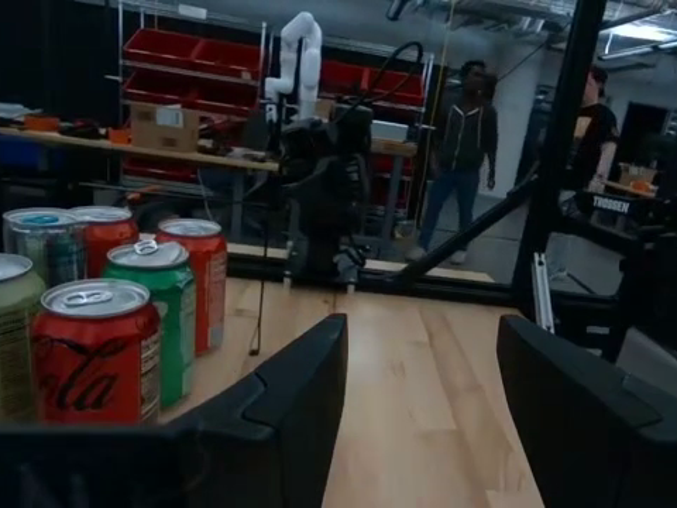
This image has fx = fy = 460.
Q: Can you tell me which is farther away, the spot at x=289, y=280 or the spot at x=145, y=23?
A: The spot at x=145, y=23.
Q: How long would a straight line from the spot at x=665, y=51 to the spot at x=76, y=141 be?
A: 17.4 feet.
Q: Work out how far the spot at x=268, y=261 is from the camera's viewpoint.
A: 2.7 feet.
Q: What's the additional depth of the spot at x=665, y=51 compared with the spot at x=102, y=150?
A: 5.7 feet.
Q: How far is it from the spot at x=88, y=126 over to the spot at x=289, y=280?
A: 8.3 feet.
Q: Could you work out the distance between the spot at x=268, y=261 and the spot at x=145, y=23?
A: 11.9 feet.
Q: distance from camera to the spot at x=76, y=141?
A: 8.4 feet.
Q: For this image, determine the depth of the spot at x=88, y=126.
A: 9.0 feet.
